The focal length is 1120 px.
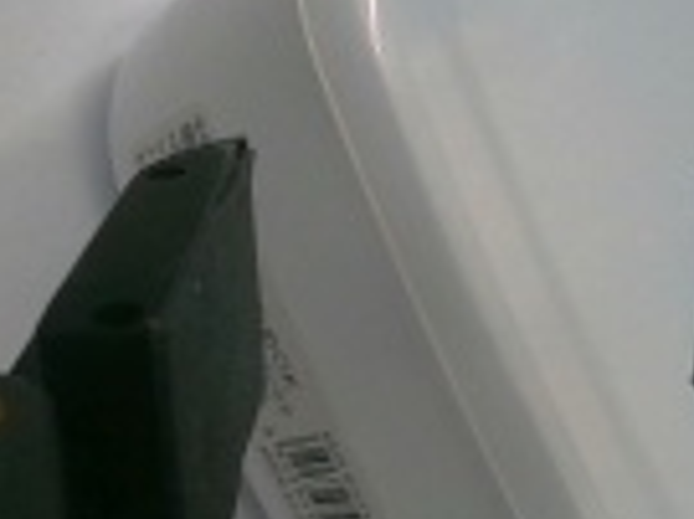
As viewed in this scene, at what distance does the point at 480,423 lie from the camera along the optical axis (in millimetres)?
116

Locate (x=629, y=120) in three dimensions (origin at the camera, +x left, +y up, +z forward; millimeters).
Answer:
(-34, 17, 133)

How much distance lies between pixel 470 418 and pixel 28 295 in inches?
2.55

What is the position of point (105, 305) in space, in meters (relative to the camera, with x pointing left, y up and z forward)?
(0.016, -0.003, 0.075)

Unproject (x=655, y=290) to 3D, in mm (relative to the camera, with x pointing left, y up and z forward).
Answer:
(-36, -4, 129)

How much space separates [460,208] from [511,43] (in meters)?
0.022

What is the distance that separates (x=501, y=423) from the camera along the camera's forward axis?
11.5 cm

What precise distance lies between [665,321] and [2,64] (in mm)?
94

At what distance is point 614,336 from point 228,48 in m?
0.054

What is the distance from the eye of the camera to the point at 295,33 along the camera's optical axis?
11.8 centimetres

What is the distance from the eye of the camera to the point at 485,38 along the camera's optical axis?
119 mm

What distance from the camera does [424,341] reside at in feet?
0.393

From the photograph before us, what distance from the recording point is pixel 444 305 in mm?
114

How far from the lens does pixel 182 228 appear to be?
84 mm

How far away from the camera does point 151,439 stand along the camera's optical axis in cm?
7.2

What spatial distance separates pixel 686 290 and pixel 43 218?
85 millimetres

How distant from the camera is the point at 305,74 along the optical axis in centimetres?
11.9
